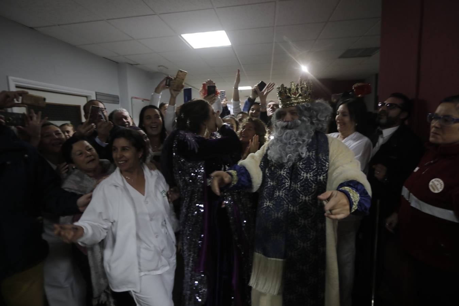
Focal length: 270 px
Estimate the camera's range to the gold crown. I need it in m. About 1.40 metres.
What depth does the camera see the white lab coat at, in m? About 1.36 metres.
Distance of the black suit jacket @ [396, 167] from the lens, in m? About 1.62 metres.
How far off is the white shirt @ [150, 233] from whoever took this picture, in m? About 1.43 metres.
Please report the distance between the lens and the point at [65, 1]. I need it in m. About 2.37 metres.
